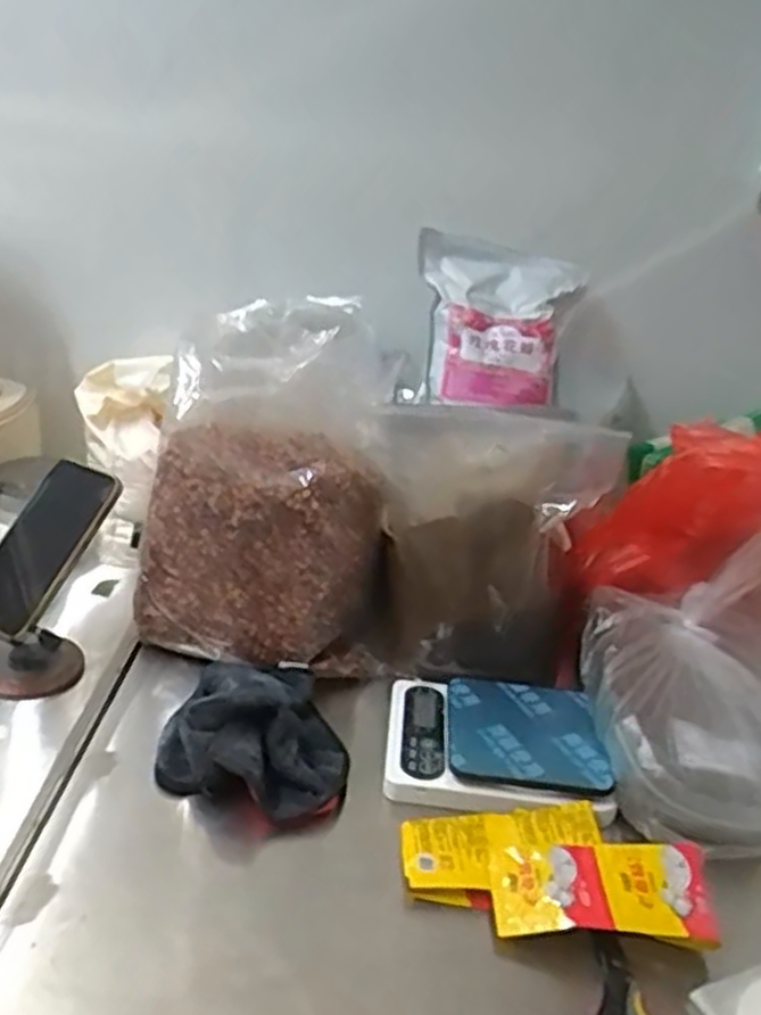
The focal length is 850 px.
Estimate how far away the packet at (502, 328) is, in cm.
87.9
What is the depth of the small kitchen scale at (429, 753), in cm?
68.8
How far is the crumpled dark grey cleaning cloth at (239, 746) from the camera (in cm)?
67.5
